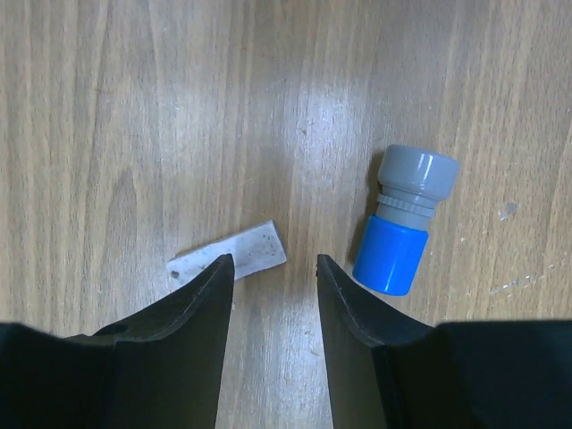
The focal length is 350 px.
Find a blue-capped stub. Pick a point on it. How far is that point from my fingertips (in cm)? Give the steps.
Where the fingertips would meet: pixel (274, 262), depth ≈ 14.9 cm
Blue-capped stub: pixel (391, 248), depth ≈ 15.1 cm
Forward = object depth - fingertip depth = 15.1 - 14.9 = 0.2 cm
Right of the fingertips ≈ 5.1 cm
Down from the fingertips ≈ -0.6 cm
Distance = sqrt(forward^2 + right^2 + down^2) = sqrt(0.2^2 + 5.1^2 + (-0.6)^2) = 5.1 cm
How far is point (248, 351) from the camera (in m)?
0.183
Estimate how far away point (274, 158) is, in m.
0.171
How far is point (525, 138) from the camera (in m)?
0.174
